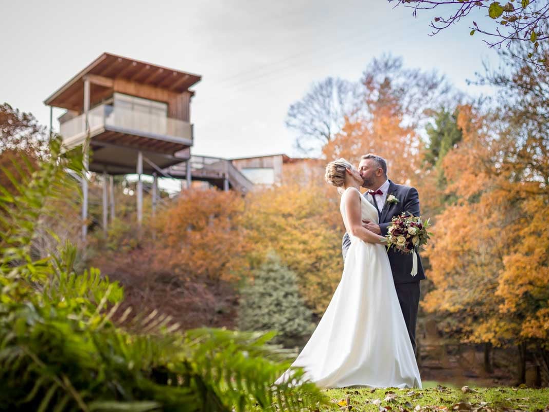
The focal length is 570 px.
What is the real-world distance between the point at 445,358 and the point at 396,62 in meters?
20.8

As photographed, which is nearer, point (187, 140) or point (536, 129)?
point (536, 129)

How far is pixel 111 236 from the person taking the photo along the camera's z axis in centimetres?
2531

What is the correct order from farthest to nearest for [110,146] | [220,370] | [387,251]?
[110,146] → [387,251] → [220,370]

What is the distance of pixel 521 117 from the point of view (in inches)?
616

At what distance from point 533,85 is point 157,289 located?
14688 millimetres

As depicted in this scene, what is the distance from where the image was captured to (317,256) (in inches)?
933

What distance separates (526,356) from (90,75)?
70.2 feet

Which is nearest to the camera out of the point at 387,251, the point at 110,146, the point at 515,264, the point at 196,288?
the point at 387,251

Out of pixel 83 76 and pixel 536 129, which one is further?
pixel 83 76

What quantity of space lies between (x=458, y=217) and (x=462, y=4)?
13949 millimetres

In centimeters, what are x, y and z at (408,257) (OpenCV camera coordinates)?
(137, 53, 582)

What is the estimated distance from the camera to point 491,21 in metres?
4.34

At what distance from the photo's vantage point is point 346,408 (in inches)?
148

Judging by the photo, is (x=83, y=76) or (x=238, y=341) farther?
(x=83, y=76)

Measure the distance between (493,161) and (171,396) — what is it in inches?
671

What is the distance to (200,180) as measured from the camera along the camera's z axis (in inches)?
1419

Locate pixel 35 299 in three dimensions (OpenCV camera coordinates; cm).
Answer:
(-49, 19, 116)

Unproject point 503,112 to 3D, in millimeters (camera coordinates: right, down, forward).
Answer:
(6576, -2682, 16350)

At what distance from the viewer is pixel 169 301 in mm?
21302

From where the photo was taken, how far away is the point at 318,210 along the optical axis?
960 inches

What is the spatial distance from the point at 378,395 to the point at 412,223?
5.49 feet

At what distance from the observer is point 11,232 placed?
116 centimetres
